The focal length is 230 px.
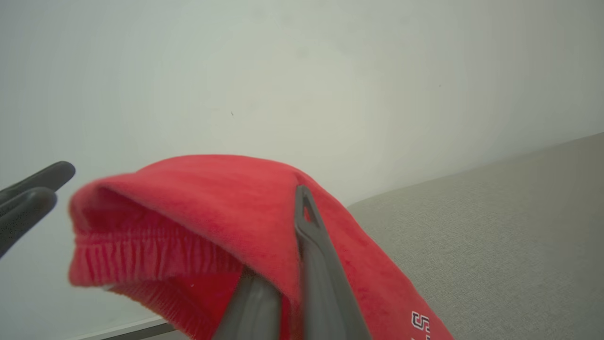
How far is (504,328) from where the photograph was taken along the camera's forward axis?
217 millimetres

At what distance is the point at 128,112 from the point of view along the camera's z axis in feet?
1.62

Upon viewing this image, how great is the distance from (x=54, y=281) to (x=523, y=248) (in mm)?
993

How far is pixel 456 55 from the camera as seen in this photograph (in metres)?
0.57

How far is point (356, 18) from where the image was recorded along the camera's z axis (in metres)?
0.51

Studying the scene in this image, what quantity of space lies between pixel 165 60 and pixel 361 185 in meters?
0.56

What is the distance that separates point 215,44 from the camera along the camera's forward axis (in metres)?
0.49

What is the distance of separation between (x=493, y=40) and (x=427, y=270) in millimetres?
619

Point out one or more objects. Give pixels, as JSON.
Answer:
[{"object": "clothing", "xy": [212, 203]}]

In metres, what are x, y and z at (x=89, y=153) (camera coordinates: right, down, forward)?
(-0.478, -0.036, 0.504)

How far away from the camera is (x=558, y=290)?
0.22 meters

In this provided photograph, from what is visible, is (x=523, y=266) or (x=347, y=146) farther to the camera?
(x=347, y=146)

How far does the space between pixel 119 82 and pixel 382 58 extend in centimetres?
59.0

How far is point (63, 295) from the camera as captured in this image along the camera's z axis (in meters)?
0.59

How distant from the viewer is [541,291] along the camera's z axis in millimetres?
229

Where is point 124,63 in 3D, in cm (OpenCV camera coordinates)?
(-36.8, -22.0, 46.6)

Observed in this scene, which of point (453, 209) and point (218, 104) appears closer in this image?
point (453, 209)

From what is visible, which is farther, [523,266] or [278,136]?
[278,136]
